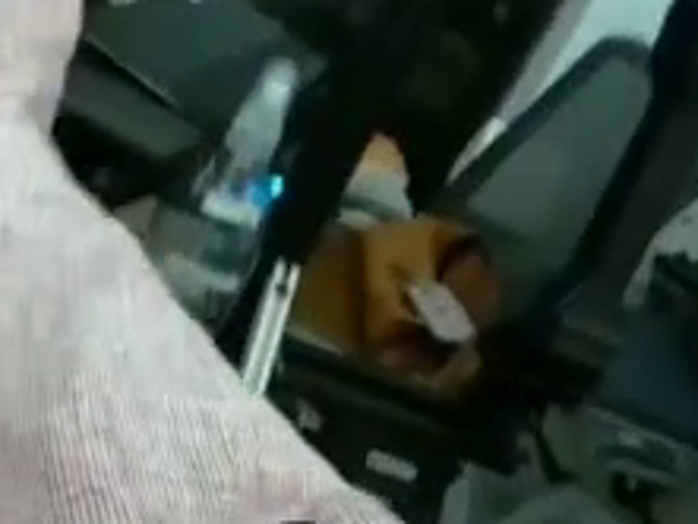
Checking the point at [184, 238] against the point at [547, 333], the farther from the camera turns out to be the point at [547, 333].
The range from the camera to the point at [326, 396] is 0.845 m.
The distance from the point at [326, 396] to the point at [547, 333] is 0.184 m.
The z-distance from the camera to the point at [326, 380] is 0.857 m.
